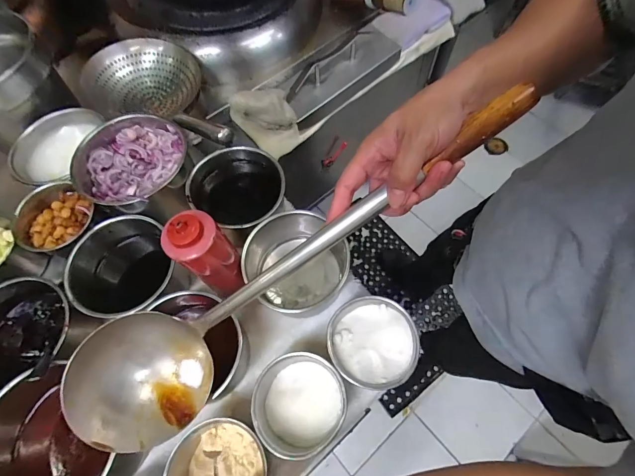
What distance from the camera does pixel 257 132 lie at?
0.618 metres

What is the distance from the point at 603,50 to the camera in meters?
0.326

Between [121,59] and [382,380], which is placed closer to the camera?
[382,380]

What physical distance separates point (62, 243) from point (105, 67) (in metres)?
0.349

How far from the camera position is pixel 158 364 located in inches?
14.98

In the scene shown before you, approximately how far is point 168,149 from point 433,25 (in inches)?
24.09

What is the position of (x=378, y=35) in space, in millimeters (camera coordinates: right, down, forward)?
(124, -410, 677)

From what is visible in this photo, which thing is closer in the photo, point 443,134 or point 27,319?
point 443,134

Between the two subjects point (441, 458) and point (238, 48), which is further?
point (441, 458)

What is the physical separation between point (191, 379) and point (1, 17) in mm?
638

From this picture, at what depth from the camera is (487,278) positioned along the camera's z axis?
410mm

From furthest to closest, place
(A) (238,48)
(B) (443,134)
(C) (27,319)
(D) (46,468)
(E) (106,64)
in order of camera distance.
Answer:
(A) (238,48), (E) (106,64), (C) (27,319), (D) (46,468), (B) (443,134)

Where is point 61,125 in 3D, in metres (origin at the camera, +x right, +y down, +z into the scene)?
(-0.439, -0.193, 0.577)

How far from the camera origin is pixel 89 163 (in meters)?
0.512

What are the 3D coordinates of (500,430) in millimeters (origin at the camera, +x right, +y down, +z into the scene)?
(580, 607, 1060)

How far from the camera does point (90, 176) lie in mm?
515

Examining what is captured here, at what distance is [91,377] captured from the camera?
0.338 m

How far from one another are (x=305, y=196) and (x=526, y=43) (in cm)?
72.8

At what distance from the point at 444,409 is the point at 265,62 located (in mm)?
1146

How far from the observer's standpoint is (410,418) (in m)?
1.103

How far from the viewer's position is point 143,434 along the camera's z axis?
1.152 ft

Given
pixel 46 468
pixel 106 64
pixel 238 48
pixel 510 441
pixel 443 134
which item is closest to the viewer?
pixel 443 134

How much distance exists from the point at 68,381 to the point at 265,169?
0.386 meters
